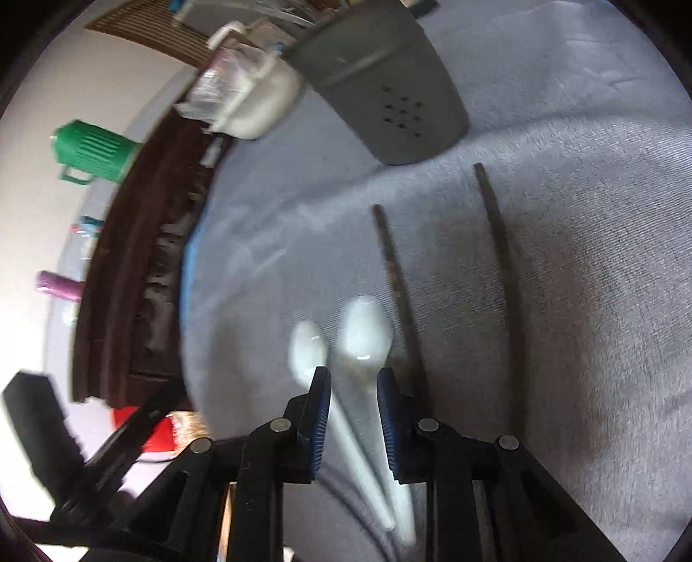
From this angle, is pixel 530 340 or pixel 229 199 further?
pixel 229 199

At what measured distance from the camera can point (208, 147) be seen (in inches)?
19.33

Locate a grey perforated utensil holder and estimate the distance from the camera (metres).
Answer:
(389,87), 0.098 metres

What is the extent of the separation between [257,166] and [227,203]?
76 mm

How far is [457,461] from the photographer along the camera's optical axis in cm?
5.7

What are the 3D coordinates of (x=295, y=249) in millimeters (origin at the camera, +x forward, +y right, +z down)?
(196, -42, -42)

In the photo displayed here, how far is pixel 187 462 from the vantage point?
0.185 feet

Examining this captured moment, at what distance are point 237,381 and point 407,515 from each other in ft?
0.567

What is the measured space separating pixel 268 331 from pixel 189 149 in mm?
547

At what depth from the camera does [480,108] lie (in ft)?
0.389

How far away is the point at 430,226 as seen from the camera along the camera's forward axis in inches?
5.00

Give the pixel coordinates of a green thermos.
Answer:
[95, 151]

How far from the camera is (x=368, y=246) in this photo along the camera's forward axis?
15.0 centimetres

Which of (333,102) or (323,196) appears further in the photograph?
(323,196)

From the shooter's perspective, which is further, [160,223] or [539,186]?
[160,223]

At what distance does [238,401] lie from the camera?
0.202 metres

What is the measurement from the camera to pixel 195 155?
462 mm

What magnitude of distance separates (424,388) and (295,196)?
188mm

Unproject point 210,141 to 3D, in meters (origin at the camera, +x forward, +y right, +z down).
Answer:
(0.493, -0.344, -0.401)
